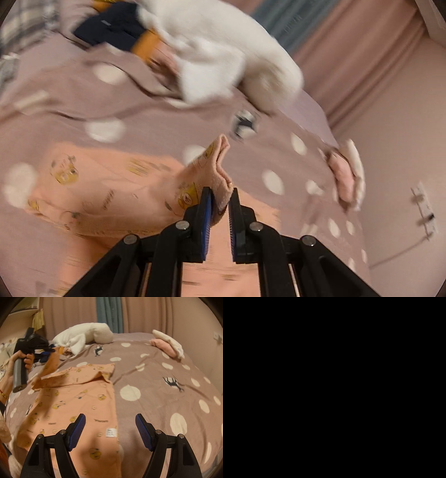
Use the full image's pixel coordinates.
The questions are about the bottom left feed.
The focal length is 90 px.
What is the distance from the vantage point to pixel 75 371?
39.9 cm

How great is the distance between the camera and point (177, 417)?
0.174 meters

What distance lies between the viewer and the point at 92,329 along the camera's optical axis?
0.470 m

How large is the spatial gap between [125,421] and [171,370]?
0.378 metres

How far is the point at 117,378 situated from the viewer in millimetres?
323

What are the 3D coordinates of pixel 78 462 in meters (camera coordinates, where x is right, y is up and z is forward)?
(-0.066, -0.141, 0.119)

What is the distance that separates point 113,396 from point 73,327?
665 mm

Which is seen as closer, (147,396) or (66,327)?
(147,396)

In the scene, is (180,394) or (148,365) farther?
(148,365)

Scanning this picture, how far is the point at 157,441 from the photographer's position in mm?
61

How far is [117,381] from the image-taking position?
0.312 m

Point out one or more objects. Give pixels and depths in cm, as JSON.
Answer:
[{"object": "dotted brown blanket", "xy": [160, 375], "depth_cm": 32.6}, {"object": "white label", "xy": [110, 432], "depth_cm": 17.0}, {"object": "sleeve", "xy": [51, 364], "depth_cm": 26.3}, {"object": "white plush blanket", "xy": [83, 336], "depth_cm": 49.2}]

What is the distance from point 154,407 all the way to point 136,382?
0.124m

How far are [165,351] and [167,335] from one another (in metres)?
1.062

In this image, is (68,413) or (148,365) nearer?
(68,413)

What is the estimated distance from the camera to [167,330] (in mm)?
936

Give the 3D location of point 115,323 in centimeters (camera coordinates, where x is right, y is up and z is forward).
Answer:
(5.5, 102.2, 97.8)

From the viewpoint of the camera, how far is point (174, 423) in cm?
16.5
